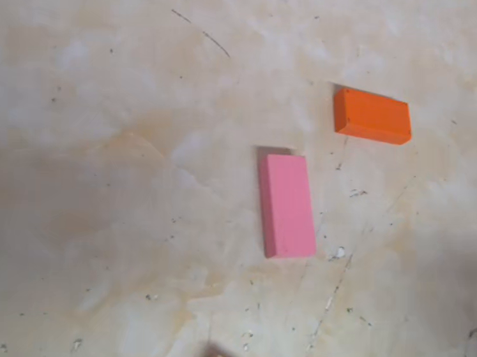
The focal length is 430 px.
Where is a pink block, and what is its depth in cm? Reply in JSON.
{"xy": [284, 171], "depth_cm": 27.4}
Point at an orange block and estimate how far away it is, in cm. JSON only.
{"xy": [370, 115], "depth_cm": 31.5}
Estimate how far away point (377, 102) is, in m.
0.32
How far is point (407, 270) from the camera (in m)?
0.31
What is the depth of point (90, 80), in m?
0.25
